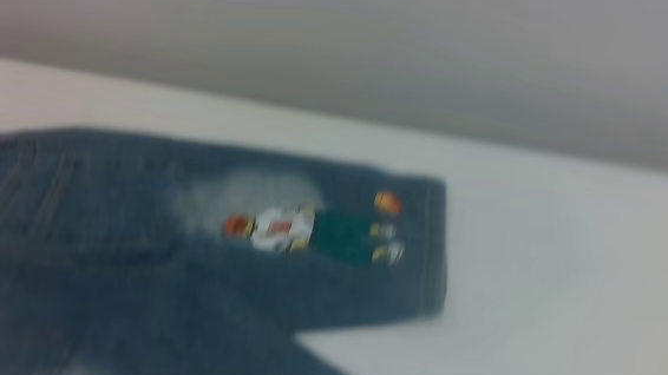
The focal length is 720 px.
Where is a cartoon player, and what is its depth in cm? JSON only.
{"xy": [355, 239], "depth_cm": 65.0}
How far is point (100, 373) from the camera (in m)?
0.533
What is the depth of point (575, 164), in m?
0.745
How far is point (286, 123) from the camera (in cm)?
77.7
